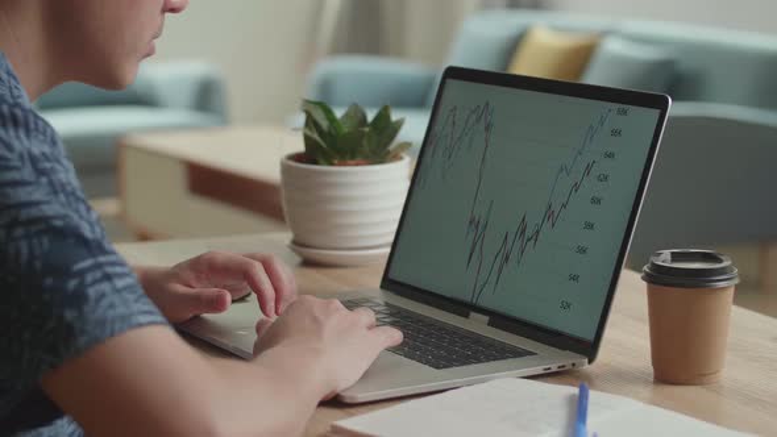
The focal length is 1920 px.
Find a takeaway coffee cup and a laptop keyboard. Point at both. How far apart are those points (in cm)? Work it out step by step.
Takeaway coffee cup: pixel (689, 313), depth ≈ 148.8 cm
Laptop keyboard: pixel (437, 338), depth ≈ 160.0 cm
Difference in the image plane ≈ 19.4 cm
Depth difference = 160.0 - 148.8 = 11.2 cm
Straight-line distance = sqrt(difference in the image plane^2 + depth difference^2) = sqrt(19.4^2 + 11.2^2) = 22.4 cm
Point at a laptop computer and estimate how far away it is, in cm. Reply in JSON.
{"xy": [501, 233], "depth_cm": 165.2}
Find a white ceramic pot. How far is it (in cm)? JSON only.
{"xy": [344, 203], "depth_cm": 190.6}
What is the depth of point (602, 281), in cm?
155.2
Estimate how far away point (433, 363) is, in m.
1.53
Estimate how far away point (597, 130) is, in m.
1.59
